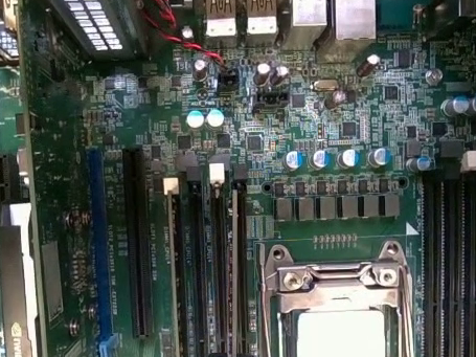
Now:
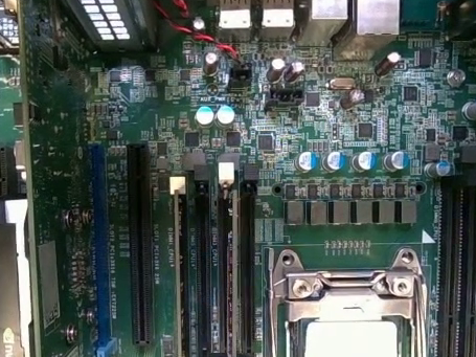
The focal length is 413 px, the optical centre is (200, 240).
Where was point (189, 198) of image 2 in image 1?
[183, 198]
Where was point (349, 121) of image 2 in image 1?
[334, 121]
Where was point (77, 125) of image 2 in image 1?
[75, 131]
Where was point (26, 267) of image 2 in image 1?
[31, 266]
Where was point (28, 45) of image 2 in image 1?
[27, 61]
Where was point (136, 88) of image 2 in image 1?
[130, 95]
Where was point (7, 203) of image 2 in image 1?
[12, 207]
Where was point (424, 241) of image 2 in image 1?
[408, 233]
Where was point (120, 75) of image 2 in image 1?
[115, 83]
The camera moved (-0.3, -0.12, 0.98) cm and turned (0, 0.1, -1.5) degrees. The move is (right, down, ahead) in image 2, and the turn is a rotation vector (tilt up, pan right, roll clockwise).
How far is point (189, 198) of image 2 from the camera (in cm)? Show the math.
Same point in image 1: (183, 198)
Lens distortion: small
Without the rotation = (183, 198) rotated by (0, -0.1, 1.5) degrees = (183, 198)
Disparity in x = 183 - 189 = -6 px, too small to triangulate
Estimated depth ≈ 18.4 cm
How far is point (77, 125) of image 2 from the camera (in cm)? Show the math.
Same point in image 1: (75, 131)
Lens distortion: small
Without the rotation = (75, 131) rotated by (0, -0.1, 1.5) degrees = (77, 128)
Disparity in y = 128 - 125 = 3 px, too small to triangulate
Estimated depth ≈ 15.9 cm
